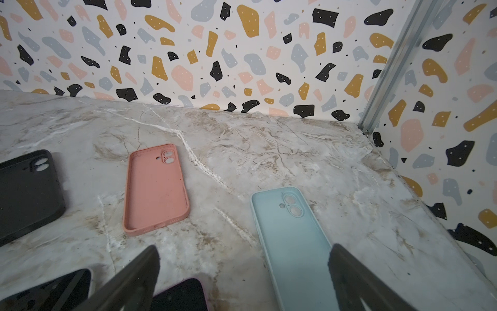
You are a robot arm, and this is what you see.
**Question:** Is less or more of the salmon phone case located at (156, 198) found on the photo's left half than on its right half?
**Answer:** more

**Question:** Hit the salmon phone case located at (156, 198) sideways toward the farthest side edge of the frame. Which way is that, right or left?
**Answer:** right

